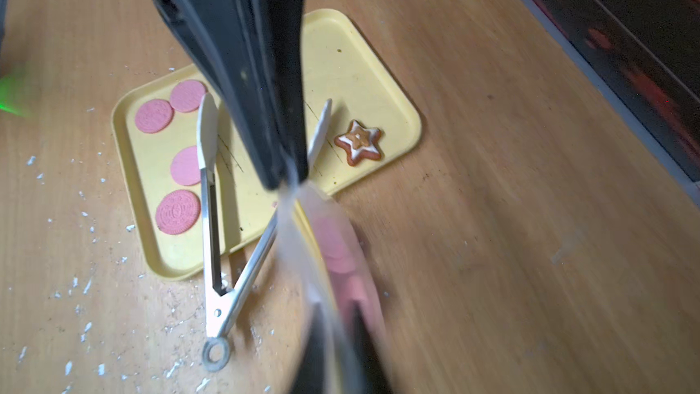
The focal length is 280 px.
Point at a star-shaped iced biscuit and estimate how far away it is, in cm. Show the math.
Location: (357, 140)
Opposite edges: (349, 124), (373, 159)
Apparent size = sqrt((373 - 349)**2 + (159 - 124)**2) = 42 px
True size ~ 4.5 cm
Depth = focal length * true size / apparent size = 280 * 4.5 / 42 = 30.0 cm
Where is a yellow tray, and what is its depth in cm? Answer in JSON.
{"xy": [344, 74], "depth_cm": 34.2}
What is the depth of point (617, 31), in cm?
31.8
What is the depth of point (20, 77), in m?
0.353
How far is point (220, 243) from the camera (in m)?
0.268
